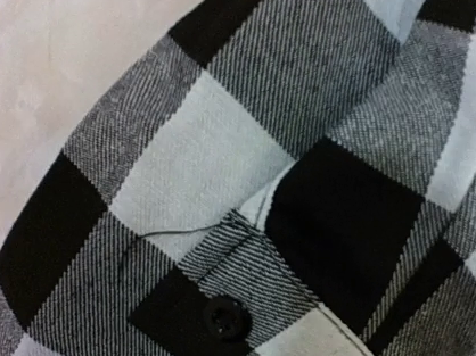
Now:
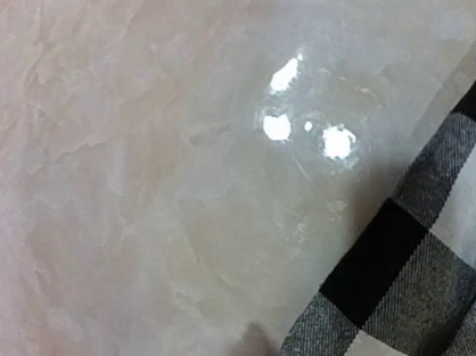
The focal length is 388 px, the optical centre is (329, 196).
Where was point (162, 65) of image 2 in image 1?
out of view
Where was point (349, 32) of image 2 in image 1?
out of view
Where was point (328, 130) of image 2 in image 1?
out of view
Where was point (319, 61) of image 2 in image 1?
out of view
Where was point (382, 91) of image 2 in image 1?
out of view
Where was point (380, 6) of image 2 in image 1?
out of view
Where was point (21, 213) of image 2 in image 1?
out of view
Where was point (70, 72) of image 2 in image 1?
out of view
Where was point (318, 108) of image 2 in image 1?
out of view
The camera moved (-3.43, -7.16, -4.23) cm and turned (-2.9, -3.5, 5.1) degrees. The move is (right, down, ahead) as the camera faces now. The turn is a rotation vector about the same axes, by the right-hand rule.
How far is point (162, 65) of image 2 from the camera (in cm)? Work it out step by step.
In image 1: out of view, so can't triangulate
Depth ≈ 14.8 cm
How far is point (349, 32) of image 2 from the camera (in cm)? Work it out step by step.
In image 1: out of view, so can't triangulate
Depth ≈ 14.1 cm
